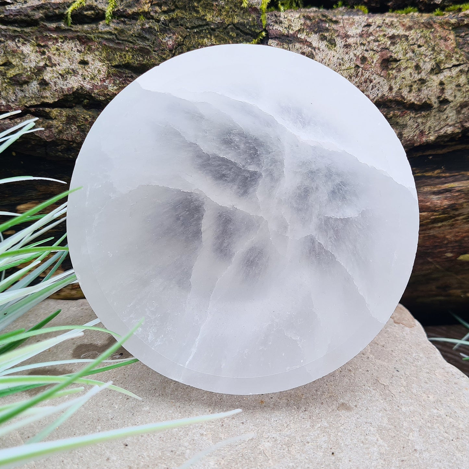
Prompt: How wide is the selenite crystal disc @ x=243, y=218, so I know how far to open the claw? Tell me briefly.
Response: About 140 mm.

